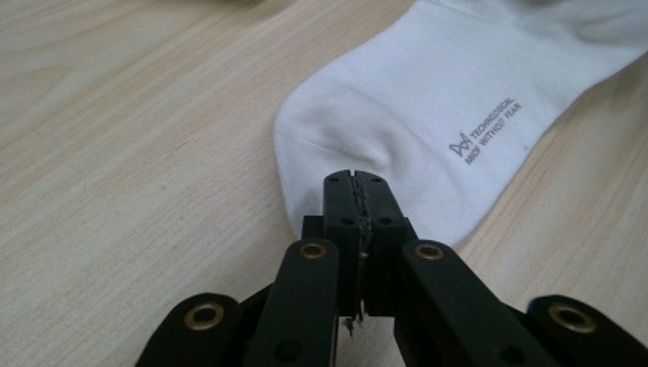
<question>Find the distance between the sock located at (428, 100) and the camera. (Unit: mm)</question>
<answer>128 mm</answer>
